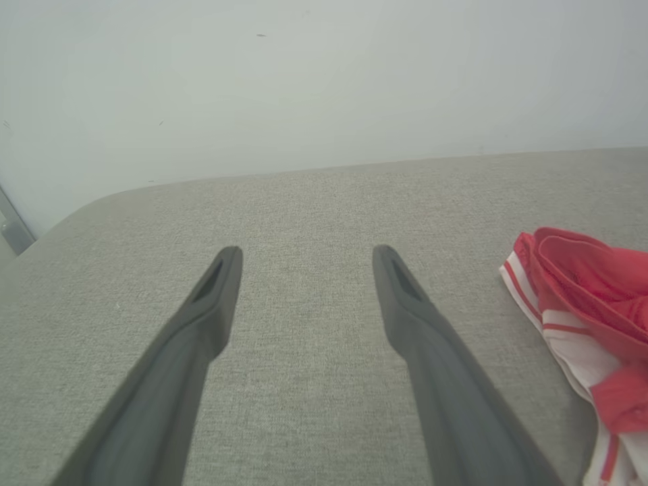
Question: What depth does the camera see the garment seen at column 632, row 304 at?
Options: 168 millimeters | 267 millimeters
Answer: 168 millimeters

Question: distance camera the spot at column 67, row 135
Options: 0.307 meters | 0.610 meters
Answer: 0.610 meters

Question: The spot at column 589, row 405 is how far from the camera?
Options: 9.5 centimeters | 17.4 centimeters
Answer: 17.4 centimeters

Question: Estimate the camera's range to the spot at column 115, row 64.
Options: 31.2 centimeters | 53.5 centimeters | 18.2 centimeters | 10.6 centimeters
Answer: 53.5 centimeters

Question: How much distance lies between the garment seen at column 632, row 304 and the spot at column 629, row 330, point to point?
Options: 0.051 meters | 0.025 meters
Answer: 0.025 meters

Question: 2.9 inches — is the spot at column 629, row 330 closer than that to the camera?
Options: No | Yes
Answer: No

